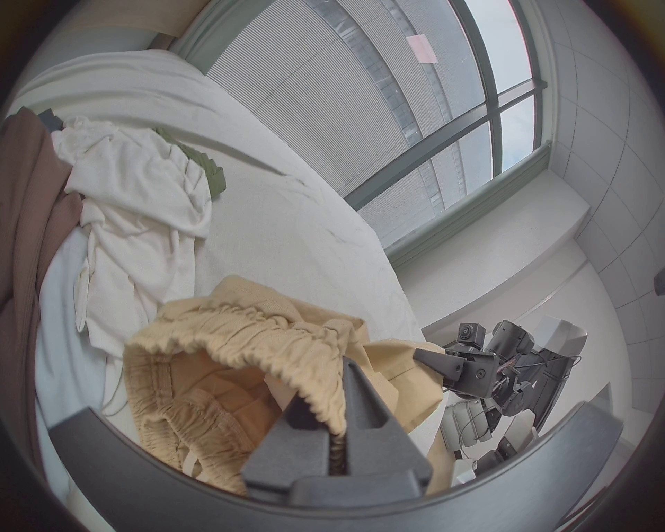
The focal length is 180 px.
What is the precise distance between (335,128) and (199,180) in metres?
1.183

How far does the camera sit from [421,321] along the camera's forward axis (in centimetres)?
182.9

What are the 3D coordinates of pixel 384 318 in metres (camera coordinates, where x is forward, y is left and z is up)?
(0.589, -0.180, -0.182)

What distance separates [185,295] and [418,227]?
6.577 ft

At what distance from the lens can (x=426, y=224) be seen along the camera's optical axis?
1739 mm

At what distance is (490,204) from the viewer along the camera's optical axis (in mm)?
1573

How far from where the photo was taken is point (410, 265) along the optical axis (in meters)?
2.071

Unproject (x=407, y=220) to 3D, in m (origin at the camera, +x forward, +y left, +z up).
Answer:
(1.711, -0.768, 0.465)

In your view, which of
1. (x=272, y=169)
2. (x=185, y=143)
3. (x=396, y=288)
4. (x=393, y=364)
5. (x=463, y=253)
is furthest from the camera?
(x=463, y=253)

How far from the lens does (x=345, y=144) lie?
1134 mm

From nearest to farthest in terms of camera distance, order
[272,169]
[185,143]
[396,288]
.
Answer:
[185,143] → [272,169] → [396,288]

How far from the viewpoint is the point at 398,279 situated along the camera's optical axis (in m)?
2.106

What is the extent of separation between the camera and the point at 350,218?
105.5 centimetres

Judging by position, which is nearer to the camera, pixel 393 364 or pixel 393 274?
pixel 393 364

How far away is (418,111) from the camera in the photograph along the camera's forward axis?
99.5 centimetres

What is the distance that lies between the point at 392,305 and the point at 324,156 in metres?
1.093

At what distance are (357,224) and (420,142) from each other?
913 millimetres

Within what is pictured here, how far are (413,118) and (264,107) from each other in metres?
1.051

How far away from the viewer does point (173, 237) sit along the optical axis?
0.451 feet

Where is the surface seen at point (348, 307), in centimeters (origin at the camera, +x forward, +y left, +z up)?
(43.1, -3.9, -10.1)

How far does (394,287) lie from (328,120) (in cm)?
114.5

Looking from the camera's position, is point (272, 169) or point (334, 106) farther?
point (334, 106)

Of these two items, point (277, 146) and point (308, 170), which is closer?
point (277, 146)
